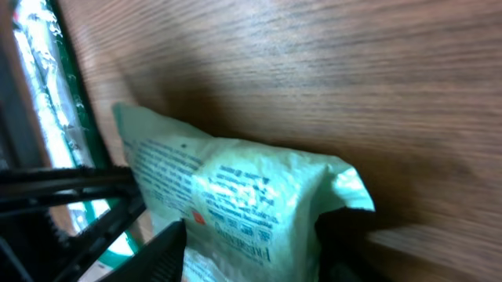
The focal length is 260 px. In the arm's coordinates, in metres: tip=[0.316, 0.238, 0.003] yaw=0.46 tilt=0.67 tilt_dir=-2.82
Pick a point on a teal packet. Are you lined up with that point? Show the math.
Teal packet: at (249, 190)
Going straight down, the gripper lands at: (247, 233)
Error right in the image ~ 0.006 m
Error up in the image ~ 0.024 m
Image right, in the arm's axes = (cos(yaw), sin(yaw)) = (cos(0.46), sin(0.46)) = (0.896, 0.444)
Image up, in the arm's axes = (-sin(yaw), cos(yaw)) = (-0.444, 0.896)
Move = error right * image right + error up * image up = 0.006 * (0.896, 0.444) + 0.024 * (-0.444, 0.896) = (-0.005, 0.024) m
Goal = tip + move = (0.316, 0.238) + (-0.005, 0.024) = (0.311, 0.262) m
Length of the move = sqrt((-0.005)**2 + 0.024**2) = 0.025 m
Lined up (within 0.02 m)? 0.025 >= 0.02, so no
